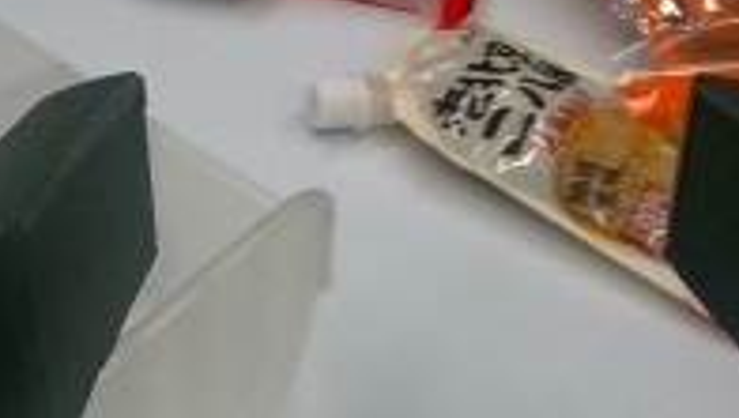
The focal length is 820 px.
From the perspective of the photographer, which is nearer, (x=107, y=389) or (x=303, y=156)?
(x=107, y=389)

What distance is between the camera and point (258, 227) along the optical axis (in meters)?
0.130

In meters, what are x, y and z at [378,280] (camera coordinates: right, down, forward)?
(0.003, 0.021, 0.243)

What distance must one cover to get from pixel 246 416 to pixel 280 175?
10.7 centimetres

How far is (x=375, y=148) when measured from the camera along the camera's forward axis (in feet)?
0.921

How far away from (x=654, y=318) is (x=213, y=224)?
131mm

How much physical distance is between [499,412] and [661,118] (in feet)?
0.431

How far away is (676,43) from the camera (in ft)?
1.047

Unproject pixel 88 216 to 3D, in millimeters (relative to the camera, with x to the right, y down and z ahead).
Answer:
(-30, 1, 87)

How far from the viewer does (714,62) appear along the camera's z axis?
321 millimetres

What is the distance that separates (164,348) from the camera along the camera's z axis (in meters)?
0.122

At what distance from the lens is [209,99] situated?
29.1 centimetres

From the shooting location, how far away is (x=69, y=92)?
0.100 meters

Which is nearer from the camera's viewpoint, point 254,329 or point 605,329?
point 254,329

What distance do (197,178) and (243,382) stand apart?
0.057m

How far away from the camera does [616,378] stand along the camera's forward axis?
0.228m

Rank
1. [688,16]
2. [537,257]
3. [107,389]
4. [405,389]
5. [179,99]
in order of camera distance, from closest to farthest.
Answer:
[107,389] < [405,389] < [537,257] < [179,99] < [688,16]

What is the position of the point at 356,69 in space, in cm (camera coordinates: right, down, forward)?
(-0.5, -5.4, 31.1)

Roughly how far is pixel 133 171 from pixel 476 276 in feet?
0.530

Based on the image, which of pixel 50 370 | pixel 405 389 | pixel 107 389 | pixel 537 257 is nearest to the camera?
pixel 50 370

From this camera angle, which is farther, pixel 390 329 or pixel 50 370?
pixel 390 329

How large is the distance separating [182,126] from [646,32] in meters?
0.185

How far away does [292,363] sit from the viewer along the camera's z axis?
181mm
